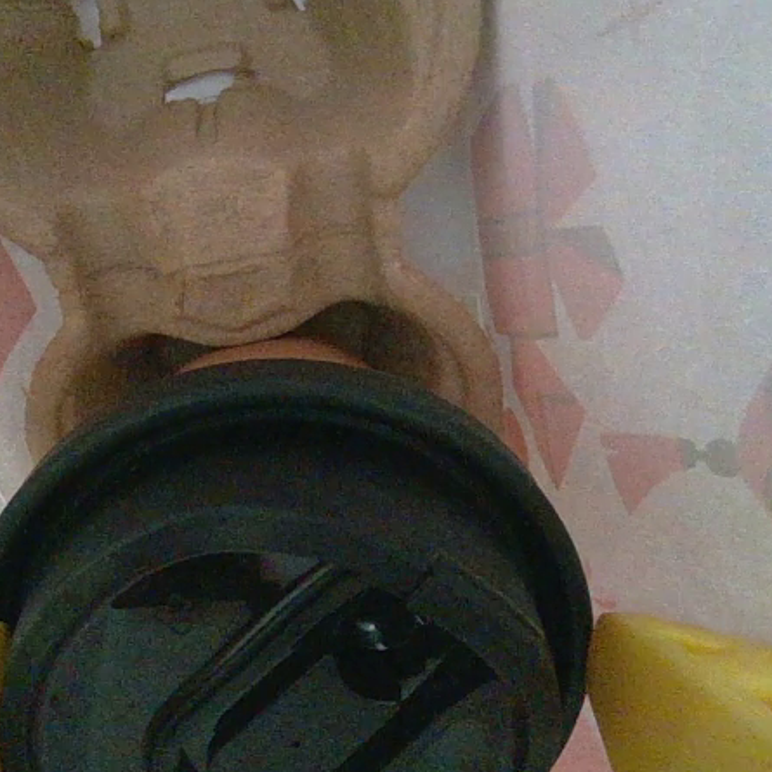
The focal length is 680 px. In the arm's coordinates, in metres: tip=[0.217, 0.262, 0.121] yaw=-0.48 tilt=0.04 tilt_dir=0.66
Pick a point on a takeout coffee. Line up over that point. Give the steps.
Takeout coffee: at (285, 585)
Going straight down, the gripper lands at: (304, 652)
Offset right in the image: about -0.002 m
Offset up in the image: about 0.021 m
Image right, in the arm's axes = (cos(yaw), sin(yaw)) = (cos(-0.48), sin(-0.48)) = (0.887, -0.462)
Image up, in the arm's axes = (-sin(yaw), cos(yaw)) = (0.462, 0.887)
Move = offset right * image right + offset up * image up = -0.002 * (0.887, -0.462) + 0.021 * (0.462, 0.887) = (0.008, 0.020) m
Target = tip + move = (0.217, 0.262) + (0.008, 0.020) = (0.225, 0.282) m
Distance to move = sqrt(0.008^2 + 0.020^2) = 0.022 m
Lined up to begin with (within 0.02 m)? 0.022 >= 0.02, so no
